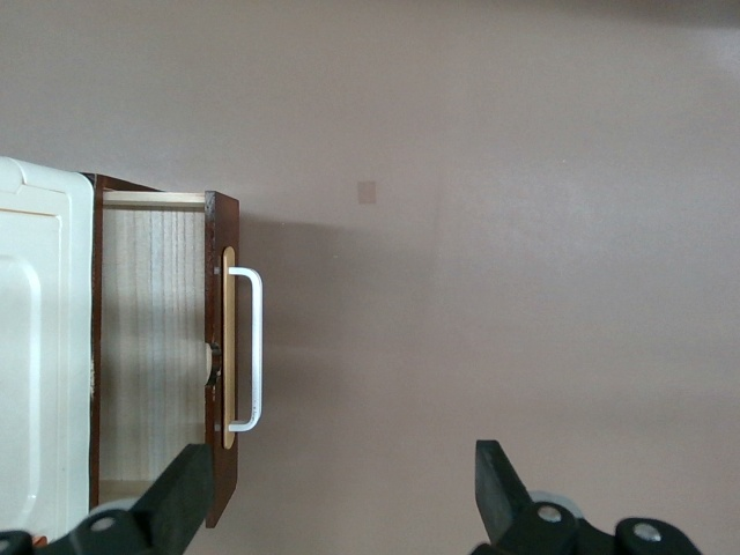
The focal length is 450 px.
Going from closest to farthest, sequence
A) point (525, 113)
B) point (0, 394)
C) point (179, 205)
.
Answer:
point (0, 394) → point (179, 205) → point (525, 113)

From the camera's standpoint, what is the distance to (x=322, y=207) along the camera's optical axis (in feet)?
1.941

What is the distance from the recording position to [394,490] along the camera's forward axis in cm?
63.1

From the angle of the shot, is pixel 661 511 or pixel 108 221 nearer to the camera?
pixel 108 221

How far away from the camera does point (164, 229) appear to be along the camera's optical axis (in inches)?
18.90

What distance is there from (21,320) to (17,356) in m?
0.026

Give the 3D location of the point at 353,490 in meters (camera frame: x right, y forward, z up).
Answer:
(-0.028, 0.632, -0.293)

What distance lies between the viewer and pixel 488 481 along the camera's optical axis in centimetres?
13.1

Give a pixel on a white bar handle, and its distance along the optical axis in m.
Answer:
[257, 350], 0.464 m

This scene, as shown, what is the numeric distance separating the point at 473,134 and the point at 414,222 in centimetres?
13.6

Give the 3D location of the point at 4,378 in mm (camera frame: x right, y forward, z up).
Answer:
(-261, 315, -67)

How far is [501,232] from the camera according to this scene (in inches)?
23.31

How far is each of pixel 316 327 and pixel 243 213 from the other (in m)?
0.181

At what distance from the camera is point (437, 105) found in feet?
1.891

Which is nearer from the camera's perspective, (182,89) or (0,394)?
(0,394)

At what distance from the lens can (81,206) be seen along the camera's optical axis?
38.2 cm

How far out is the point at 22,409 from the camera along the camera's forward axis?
33.4 cm

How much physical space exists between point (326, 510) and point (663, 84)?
727 mm
